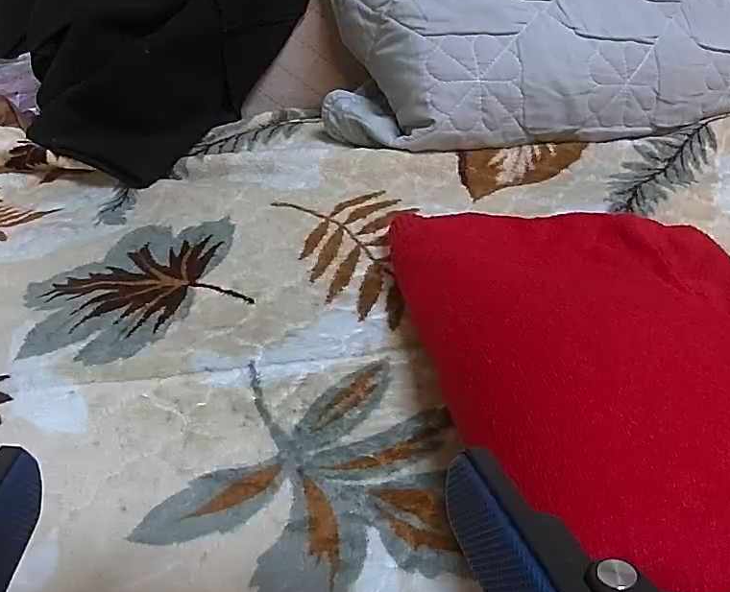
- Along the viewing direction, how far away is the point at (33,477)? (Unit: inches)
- 4.0 in
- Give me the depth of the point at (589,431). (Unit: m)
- 0.206 m
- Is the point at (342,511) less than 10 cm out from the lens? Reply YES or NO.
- NO
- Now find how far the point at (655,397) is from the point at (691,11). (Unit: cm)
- 43.2 cm
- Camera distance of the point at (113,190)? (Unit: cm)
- 47.2 cm
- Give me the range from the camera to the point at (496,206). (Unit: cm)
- 41.4 cm
